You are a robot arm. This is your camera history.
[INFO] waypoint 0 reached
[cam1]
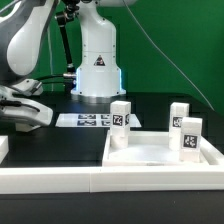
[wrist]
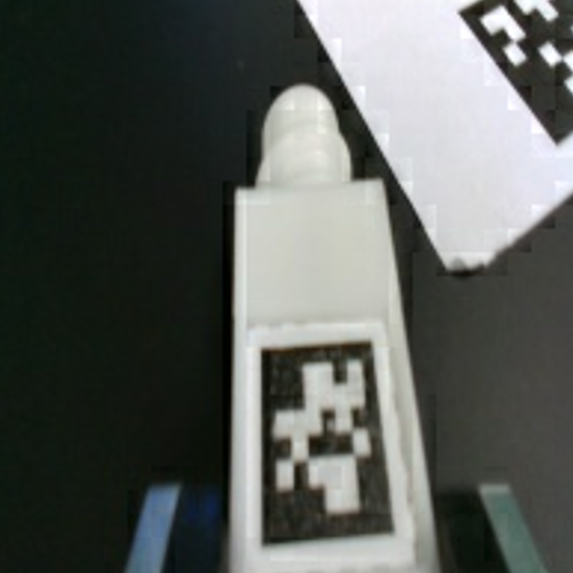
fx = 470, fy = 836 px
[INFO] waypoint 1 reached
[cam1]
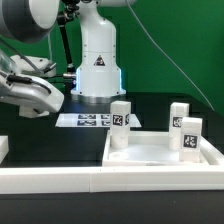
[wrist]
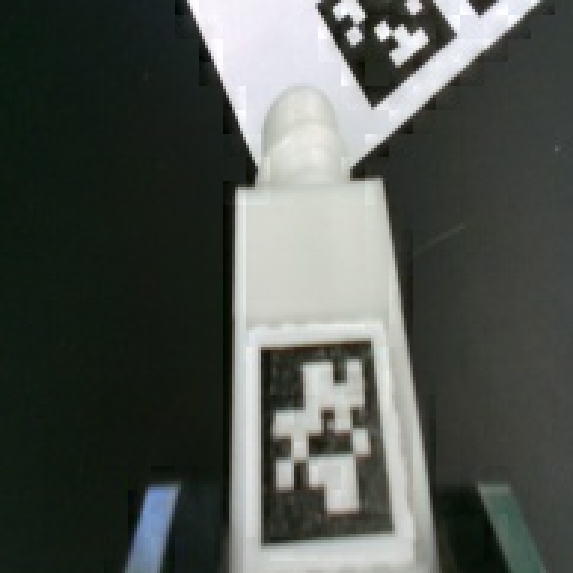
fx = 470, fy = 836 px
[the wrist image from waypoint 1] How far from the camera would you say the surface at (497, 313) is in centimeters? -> Roughly 16.7 cm.
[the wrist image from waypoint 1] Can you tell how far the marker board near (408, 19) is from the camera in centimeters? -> Roughly 22.0 cm.
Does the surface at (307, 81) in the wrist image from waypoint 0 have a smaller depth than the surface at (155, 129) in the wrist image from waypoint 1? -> Yes.
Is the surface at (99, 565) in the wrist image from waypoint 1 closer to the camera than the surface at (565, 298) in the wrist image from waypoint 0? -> No.
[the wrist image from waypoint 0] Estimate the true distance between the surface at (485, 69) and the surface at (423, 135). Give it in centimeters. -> Roughly 3.3 cm.
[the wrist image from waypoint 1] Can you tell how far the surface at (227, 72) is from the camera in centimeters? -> Roughly 21.8 cm.
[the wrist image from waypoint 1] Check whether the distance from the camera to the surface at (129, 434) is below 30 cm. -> Yes.
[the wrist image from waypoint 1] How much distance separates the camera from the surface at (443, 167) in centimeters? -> Roughly 19.0 cm.
